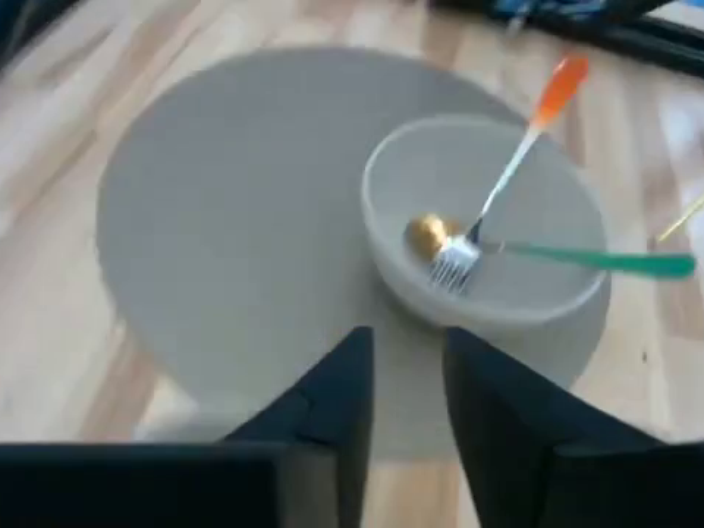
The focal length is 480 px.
Is 'go left' good advice for getting the gripper to the fork at (505, 176), judging by the camera view? Answer: no
To move the fork at (505, 176) toward the middle of the image, do I slide it left or right? Answer: left
